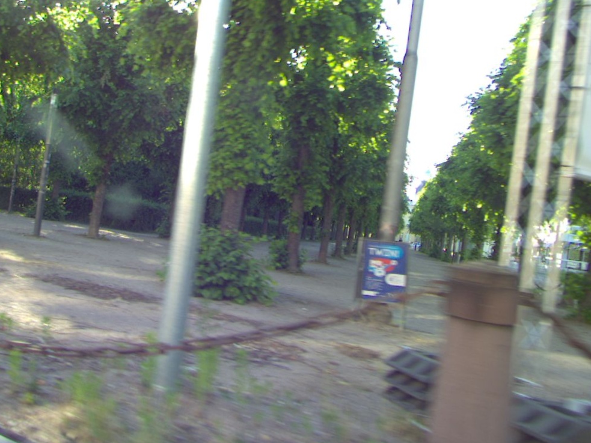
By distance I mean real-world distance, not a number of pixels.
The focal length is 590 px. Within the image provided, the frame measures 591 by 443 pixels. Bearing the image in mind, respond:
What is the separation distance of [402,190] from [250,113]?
271 cm

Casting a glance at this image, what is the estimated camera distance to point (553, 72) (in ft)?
12.6

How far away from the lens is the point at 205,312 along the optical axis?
25.8 ft

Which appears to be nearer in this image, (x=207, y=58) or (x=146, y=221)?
(x=207, y=58)

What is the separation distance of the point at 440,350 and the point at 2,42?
10.0m

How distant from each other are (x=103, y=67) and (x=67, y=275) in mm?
10190

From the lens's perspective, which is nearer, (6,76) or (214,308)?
(214,308)

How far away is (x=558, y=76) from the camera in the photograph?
3785mm

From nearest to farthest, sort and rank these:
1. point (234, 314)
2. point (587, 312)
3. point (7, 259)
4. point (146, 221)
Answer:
1. point (234, 314)
2. point (7, 259)
3. point (587, 312)
4. point (146, 221)

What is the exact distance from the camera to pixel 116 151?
61.6 ft

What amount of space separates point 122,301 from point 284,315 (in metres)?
2.52

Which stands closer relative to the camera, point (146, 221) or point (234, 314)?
point (234, 314)

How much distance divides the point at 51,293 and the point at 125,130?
11580 millimetres

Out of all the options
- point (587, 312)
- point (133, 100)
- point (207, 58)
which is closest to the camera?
point (207, 58)

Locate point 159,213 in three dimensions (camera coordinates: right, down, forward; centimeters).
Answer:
(-820, -43, 3480)

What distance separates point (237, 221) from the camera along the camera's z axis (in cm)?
1009

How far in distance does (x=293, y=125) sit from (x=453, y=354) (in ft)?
37.4

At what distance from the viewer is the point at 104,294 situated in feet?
25.5

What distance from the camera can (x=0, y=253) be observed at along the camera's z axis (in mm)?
10350

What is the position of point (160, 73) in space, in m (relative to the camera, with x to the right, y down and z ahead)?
(-2.68, -2.86, 11.54)

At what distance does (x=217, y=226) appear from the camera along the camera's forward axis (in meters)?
10.1

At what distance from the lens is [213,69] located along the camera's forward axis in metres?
3.64

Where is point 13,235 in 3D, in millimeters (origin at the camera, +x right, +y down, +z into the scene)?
(-7626, 380, 15103)
